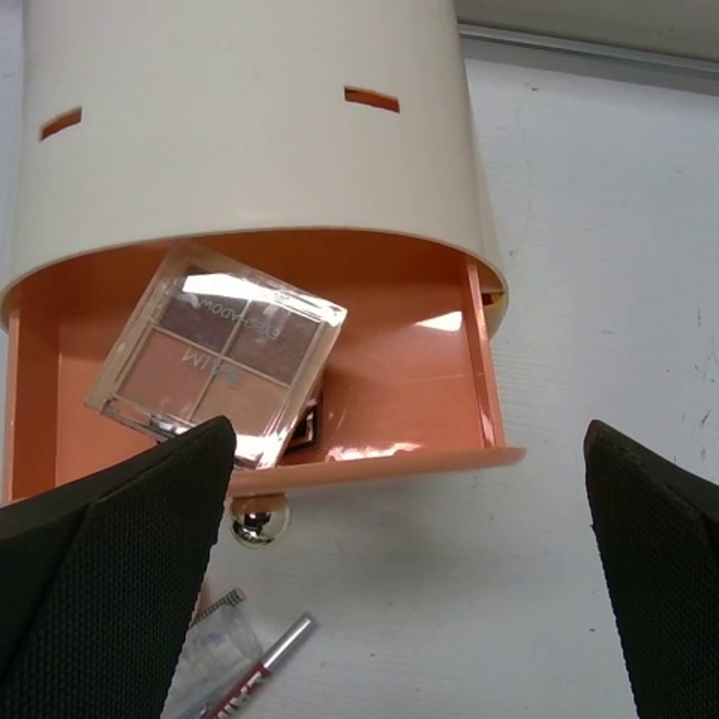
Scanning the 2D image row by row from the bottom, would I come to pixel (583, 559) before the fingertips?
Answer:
yes
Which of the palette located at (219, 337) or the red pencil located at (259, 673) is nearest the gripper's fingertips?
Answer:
the palette
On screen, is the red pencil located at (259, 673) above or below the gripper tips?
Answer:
below
